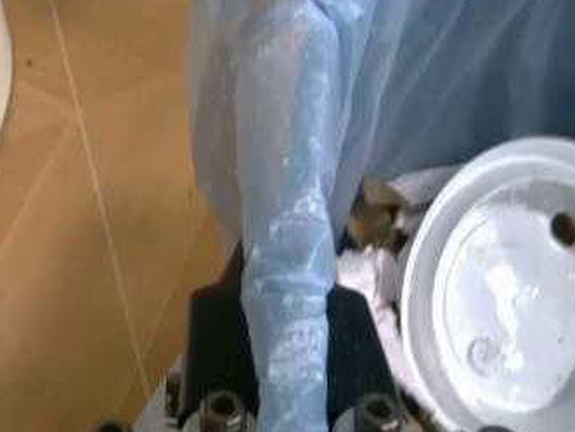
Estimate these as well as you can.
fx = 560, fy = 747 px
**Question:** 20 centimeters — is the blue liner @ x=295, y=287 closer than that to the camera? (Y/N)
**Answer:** Y

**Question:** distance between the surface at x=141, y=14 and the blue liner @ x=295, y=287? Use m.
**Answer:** Roughly 0.519 meters.

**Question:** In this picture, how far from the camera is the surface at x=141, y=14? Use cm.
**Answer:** About 57.3 centimeters from the camera.

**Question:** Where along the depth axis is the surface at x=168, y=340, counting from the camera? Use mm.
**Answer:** I'd say 442 millimeters.

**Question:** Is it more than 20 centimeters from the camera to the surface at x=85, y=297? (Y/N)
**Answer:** Y

